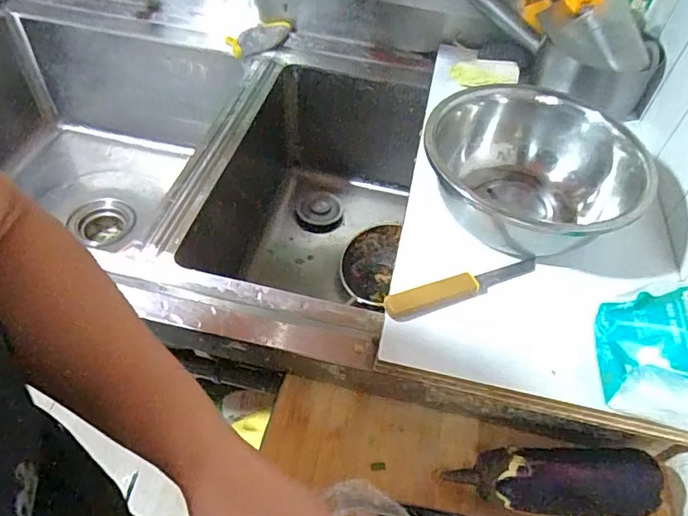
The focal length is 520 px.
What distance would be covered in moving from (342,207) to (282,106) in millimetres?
214

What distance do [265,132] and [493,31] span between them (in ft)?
1.427

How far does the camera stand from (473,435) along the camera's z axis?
516mm

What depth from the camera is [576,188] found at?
59.3cm

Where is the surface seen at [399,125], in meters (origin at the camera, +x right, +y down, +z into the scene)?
(0.096, -0.231, 0.904)

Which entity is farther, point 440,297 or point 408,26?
point 408,26

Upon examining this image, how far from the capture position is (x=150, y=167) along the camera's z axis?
40.02 inches

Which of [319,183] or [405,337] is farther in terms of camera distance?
[319,183]

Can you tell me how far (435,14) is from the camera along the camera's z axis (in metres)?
0.823

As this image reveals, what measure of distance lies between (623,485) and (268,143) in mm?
789

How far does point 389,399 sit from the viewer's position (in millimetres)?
539

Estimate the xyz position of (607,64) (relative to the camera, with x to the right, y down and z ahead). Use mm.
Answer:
(371, -272, 733)

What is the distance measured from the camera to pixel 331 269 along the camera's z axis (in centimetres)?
89.2

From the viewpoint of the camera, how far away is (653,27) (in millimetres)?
771

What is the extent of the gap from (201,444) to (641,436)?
39.8cm

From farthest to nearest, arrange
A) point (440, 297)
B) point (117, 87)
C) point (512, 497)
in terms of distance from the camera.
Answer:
point (117, 87), point (440, 297), point (512, 497)

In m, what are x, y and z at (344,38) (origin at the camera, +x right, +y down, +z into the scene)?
(0.001, -0.379, 0.897)

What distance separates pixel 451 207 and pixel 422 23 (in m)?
0.439

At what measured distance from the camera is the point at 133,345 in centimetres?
30.9

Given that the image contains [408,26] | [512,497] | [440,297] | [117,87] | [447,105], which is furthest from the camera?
[117,87]

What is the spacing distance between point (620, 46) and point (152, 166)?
0.827 meters

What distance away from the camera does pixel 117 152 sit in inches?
40.26

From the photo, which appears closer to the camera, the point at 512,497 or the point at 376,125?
the point at 512,497
